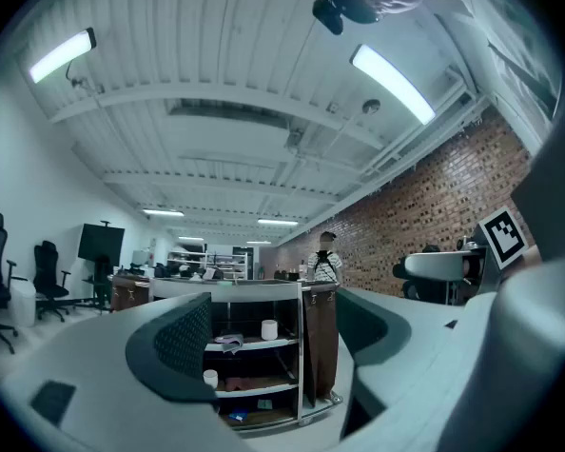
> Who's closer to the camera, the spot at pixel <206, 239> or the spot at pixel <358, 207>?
The spot at pixel <358, 207>
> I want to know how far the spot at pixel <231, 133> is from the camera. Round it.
1.4 meters
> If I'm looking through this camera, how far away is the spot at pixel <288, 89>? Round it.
1.2 meters
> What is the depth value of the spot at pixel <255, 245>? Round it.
5.6 meters
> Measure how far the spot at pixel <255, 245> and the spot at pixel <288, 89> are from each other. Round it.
5.1 meters
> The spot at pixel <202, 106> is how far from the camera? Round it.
1.3 meters
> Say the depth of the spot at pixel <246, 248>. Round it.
5.4 meters
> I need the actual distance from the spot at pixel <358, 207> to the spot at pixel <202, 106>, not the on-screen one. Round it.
3.3 meters
